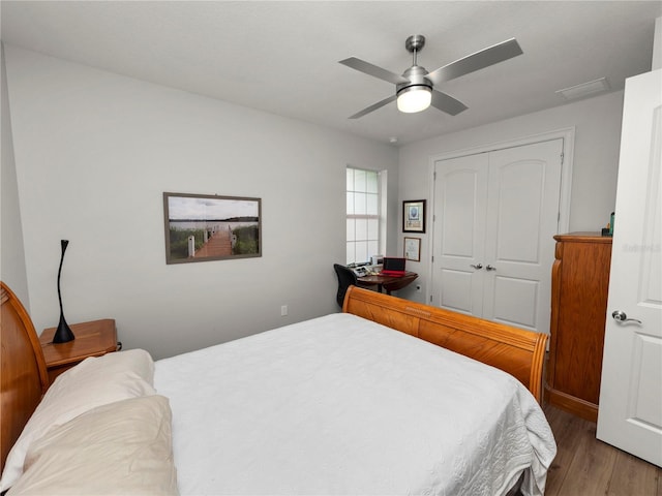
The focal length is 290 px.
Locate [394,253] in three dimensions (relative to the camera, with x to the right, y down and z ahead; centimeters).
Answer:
(99, 9, 446)

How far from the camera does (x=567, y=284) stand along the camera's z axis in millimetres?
2137

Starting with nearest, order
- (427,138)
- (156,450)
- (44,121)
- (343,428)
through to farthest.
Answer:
1. (156,450)
2. (343,428)
3. (44,121)
4. (427,138)

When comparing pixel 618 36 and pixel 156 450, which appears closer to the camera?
pixel 156 450

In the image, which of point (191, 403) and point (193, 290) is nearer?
point (191, 403)

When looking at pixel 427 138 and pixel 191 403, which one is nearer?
pixel 191 403

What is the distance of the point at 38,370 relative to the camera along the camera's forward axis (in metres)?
1.38

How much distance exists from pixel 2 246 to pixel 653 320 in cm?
369

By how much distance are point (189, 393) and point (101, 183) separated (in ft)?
6.08

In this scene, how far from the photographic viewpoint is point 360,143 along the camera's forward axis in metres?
3.86

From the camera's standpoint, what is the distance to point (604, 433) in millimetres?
1843

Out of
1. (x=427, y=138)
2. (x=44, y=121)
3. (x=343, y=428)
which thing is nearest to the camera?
(x=343, y=428)

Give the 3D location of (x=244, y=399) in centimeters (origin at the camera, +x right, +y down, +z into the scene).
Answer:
(-38, 67, 126)

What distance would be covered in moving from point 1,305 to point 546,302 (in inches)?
161

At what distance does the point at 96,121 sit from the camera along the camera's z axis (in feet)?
7.12

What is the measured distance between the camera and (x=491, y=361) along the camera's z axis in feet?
5.32

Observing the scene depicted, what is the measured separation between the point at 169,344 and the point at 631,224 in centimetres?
349

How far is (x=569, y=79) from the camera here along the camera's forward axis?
2.33 metres

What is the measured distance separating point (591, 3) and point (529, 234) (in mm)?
2142

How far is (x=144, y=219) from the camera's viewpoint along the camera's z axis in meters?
2.39

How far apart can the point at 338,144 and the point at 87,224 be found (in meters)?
2.69

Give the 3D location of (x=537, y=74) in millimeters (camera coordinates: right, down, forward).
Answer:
(1635, -1373, 2264)

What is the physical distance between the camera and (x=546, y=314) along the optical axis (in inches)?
120
